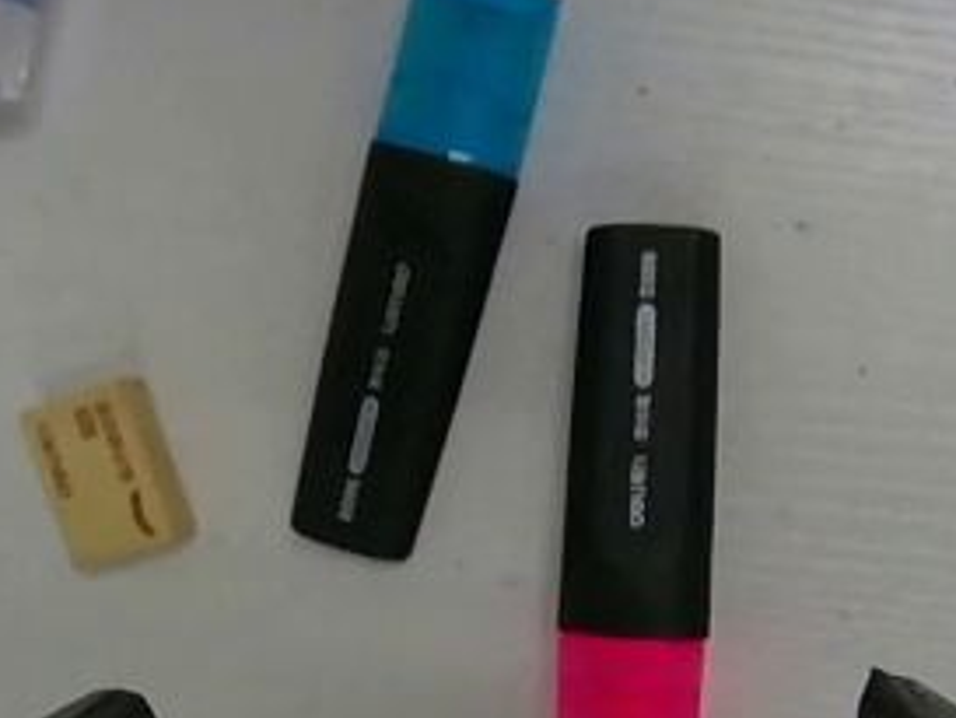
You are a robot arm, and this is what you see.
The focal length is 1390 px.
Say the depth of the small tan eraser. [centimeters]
25.7 cm

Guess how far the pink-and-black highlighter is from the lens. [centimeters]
24.2 cm

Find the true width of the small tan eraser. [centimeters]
2.3 cm

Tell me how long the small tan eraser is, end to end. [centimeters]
3.3 cm

